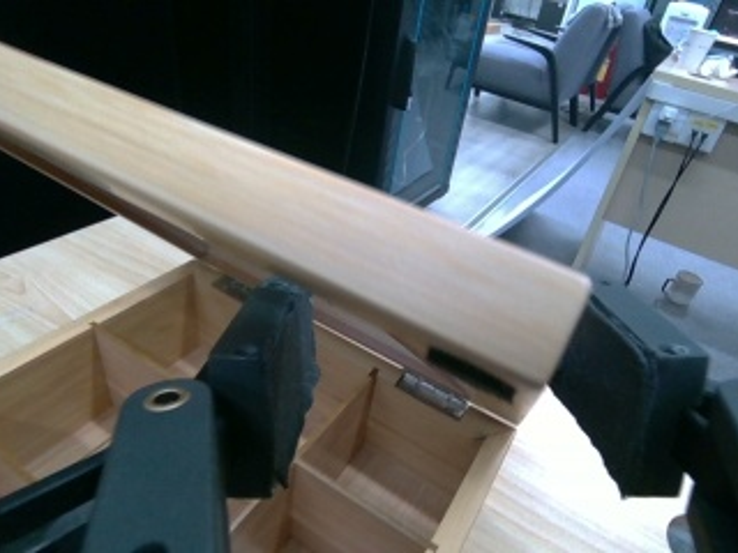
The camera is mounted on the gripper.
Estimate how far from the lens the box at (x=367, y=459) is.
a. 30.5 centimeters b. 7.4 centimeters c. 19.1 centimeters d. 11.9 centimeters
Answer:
a.
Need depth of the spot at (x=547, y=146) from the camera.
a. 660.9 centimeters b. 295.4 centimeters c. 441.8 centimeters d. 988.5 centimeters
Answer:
b.
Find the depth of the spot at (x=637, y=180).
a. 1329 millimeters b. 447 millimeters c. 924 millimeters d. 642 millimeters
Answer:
a.
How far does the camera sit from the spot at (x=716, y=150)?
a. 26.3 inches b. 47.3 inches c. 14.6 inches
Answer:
b.
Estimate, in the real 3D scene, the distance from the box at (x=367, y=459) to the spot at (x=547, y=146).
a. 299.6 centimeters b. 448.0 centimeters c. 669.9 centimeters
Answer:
a.
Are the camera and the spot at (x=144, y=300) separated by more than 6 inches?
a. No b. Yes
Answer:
b.
